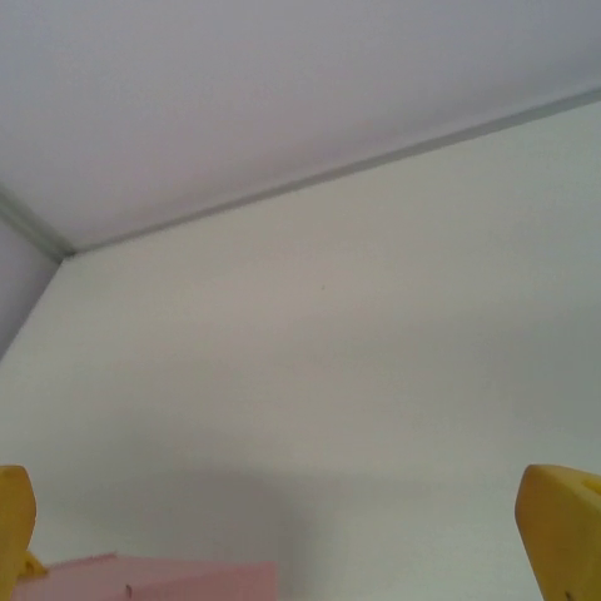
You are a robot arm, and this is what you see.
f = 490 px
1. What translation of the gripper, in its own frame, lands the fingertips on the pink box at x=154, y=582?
5.8 centimeters left / 14.6 centimeters down / 7.8 centimeters forward
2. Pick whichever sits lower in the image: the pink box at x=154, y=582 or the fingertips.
the pink box at x=154, y=582
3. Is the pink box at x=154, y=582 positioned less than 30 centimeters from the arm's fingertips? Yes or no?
yes
